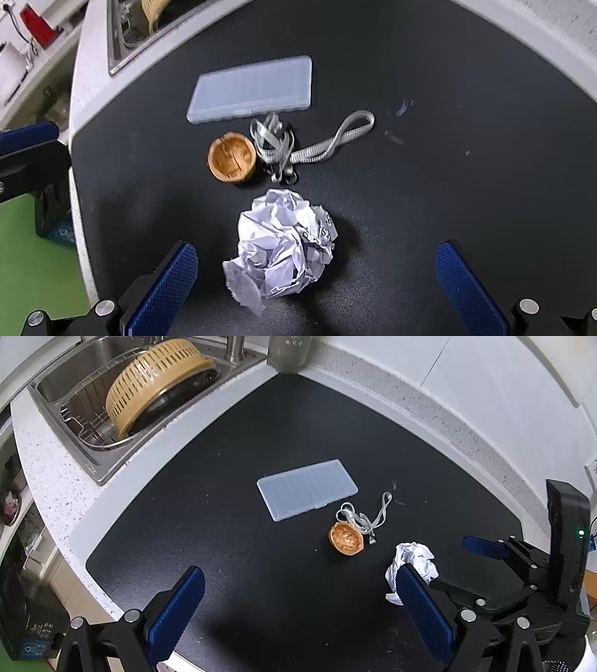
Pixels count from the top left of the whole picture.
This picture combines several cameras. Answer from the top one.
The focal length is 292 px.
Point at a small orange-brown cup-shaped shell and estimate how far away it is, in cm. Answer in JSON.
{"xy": [232, 158], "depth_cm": 19.9}
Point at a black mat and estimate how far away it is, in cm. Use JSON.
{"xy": [457, 80], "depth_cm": 20.7}
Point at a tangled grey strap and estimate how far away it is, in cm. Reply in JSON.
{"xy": [313, 153], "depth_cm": 19.3}
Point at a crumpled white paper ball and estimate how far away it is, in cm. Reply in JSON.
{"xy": [281, 246], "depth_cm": 13.1}
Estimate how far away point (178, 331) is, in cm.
15.5
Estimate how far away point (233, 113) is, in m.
0.225
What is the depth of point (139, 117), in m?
0.257
